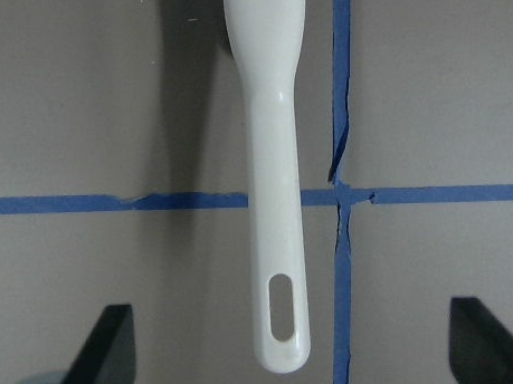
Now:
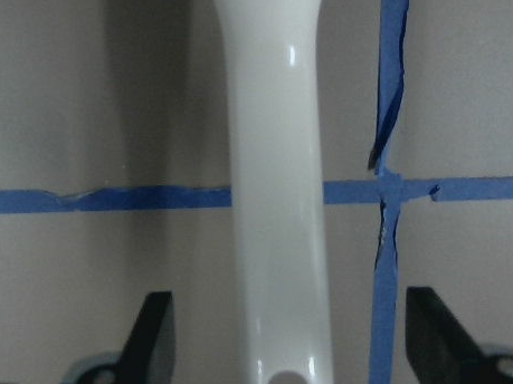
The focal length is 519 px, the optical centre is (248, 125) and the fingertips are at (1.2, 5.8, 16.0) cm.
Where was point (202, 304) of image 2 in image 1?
[217, 279]
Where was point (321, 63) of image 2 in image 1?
[296, 108]
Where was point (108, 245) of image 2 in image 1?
[153, 234]
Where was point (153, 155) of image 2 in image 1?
[187, 171]
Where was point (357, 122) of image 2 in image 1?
[319, 149]
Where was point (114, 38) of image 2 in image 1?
[166, 94]
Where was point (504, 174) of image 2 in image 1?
[417, 186]
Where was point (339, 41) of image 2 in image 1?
[307, 97]
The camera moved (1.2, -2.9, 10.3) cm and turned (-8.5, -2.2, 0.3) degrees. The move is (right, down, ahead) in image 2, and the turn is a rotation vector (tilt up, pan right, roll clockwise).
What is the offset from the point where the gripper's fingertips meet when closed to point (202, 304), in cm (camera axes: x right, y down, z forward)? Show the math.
Same point in image 1: (217, 279)
Lens distortion: small
Without the rotation = (217, 279) rotated by (8.5, 2.2, -0.3) degrees = (238, 198)
Shift in y = 198 − 304 = -106 px
Pixels from centre = 198 − 125 = 73 px
Depth = (focal length × move down − pixels from centre × move ahead) / shift = (519 × (-2.9) − 73 × 10.3) / (-106) = (-1505.1 − 751.9) / (-106) = -2257 / (-106) = 21.3 cm
Right of the camera = (x − centre x) × depth / focal length = (202 − 248) × 21.3 / 519 = -1.9 cm
Down from the camera = (y − centre y) × depth / focal length = (304 − 125) × 21.3 / 519 = 7.3 cm
From the fingertips = (right, down, depth) − fingertips = (-1.9, 7.3, 21.3) − (1.2, 5.8, 16.0) = (-3.1, 1.5, 5.3) cm
Between the fingers? no
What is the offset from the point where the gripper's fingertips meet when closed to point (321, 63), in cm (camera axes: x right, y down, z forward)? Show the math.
Same point in image 1: (296, 108)
Lens distortion: small, but there's too little parallax to triangulate reliably
Depth by eye ≈ 18.7 cm
Right of the camera = (x − centre x) × depth / focal length = (321 − 248) × 18.7 / 519 = 2.6 cm
Down from the camera = (y − centre y) × depth / focal length = (63 − 125) × 18.7 / 519 = -2.2 cm
From the fingertips = (right, down, depth) − fingertips = (2.6, -2.2, 18.7) − (1.2, 5.8, 16.0) = (1.4, -8.0, 2.7) cm
Between the fingers? no
